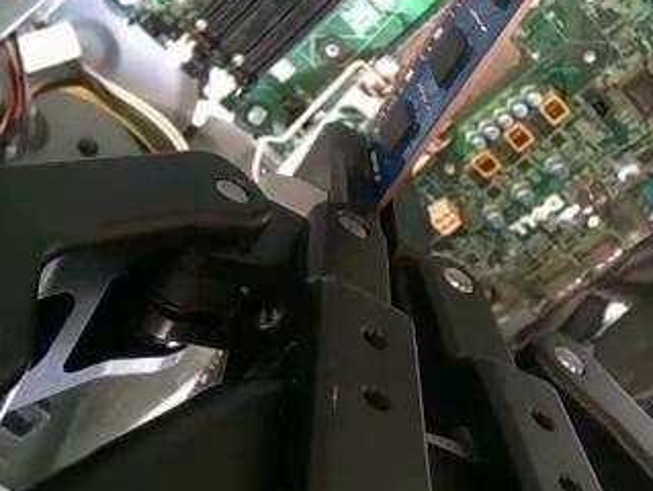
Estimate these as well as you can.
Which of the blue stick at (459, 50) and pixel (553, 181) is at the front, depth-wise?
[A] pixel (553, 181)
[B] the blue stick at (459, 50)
[B] the blue stick at (459, 50)

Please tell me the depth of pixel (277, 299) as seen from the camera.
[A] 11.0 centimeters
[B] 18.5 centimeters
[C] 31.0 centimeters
[A] 11.0 centimeters

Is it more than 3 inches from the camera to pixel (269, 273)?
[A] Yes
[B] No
[A] Yes

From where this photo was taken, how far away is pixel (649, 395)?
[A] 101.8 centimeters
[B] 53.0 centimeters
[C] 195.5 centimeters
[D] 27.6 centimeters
[D] 27.6 centimeters

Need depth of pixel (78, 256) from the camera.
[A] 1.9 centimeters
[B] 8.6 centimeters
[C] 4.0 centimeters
[B] 8.6 centimeters

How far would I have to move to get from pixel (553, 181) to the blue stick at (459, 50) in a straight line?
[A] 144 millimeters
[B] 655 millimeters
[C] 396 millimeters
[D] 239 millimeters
[D] 239 millimeters

